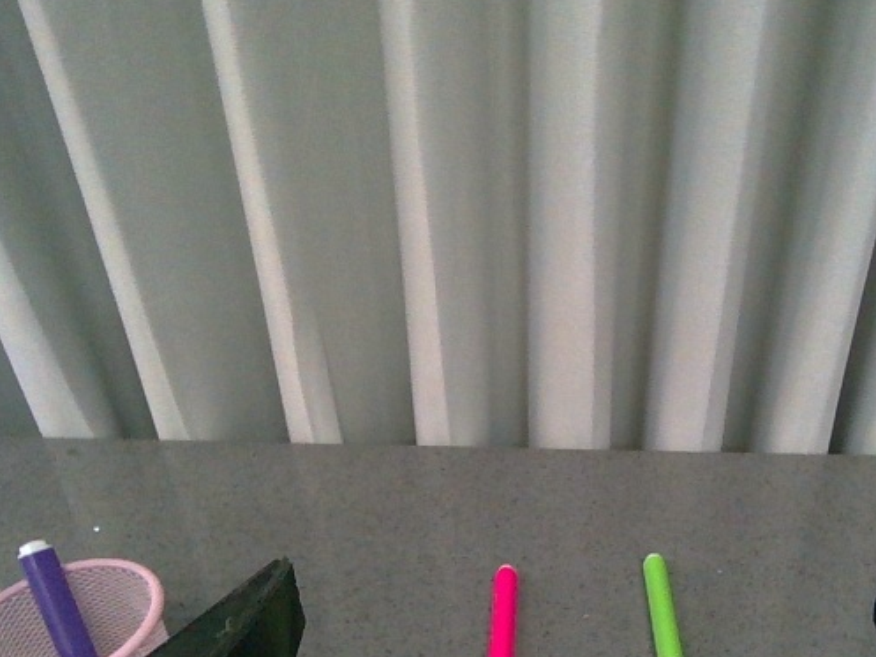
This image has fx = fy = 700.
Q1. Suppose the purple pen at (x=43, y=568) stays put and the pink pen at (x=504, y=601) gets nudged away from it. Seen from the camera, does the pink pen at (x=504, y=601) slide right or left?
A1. right

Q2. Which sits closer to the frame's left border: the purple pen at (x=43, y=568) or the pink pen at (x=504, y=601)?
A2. the purple pen

